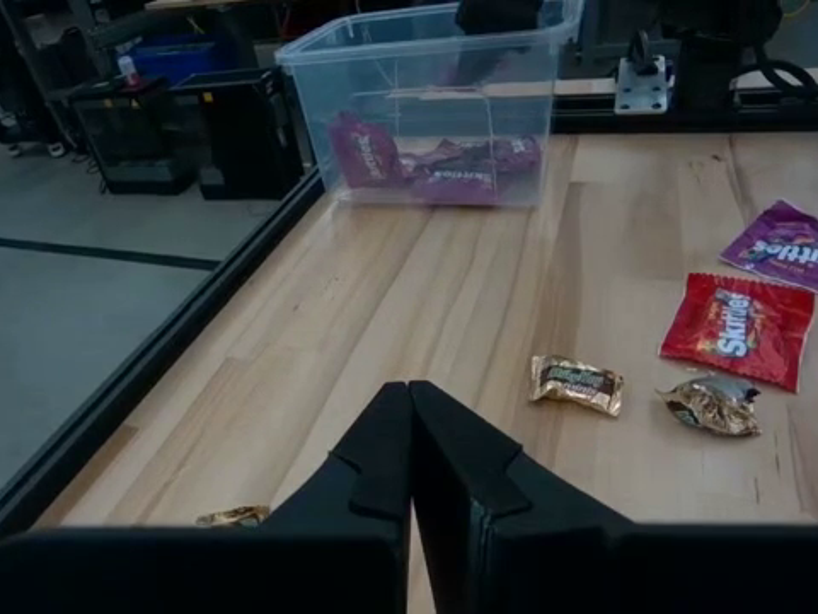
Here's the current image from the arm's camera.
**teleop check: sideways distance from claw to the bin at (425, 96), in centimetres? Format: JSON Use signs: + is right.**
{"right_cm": 5.0}

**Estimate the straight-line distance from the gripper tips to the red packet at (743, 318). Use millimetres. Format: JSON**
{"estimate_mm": 324}

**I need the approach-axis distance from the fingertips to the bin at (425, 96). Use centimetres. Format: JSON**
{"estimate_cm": 39.8}

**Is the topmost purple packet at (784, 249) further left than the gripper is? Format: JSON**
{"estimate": false}

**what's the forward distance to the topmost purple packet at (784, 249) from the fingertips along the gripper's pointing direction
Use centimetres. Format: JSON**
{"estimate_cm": 28.5}

